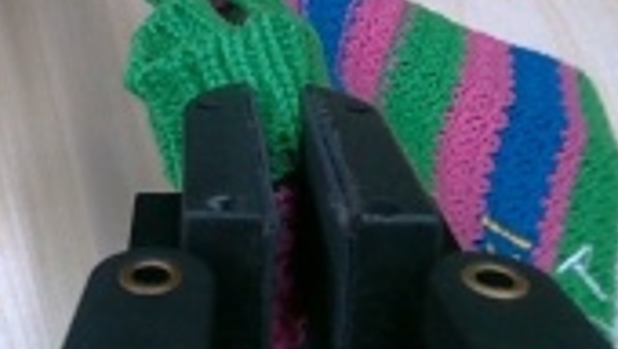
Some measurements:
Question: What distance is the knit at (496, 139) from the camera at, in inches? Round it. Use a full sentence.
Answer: Measured from the camera, the knit at (496, 139) is 8 in away.

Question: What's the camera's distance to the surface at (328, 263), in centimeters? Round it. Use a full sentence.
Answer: From the lens, the surface at (328, 263) is about 9 cm away.

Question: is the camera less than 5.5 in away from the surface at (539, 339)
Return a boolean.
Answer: true

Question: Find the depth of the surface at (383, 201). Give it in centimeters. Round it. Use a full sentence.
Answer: The surface at (383, 201) lies at roughly 8 cm from the camera.

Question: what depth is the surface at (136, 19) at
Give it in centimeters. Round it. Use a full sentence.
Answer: Measured from the camera, the surface at (136, 19) is 27 cm away.

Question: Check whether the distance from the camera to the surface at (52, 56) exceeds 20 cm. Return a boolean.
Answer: true

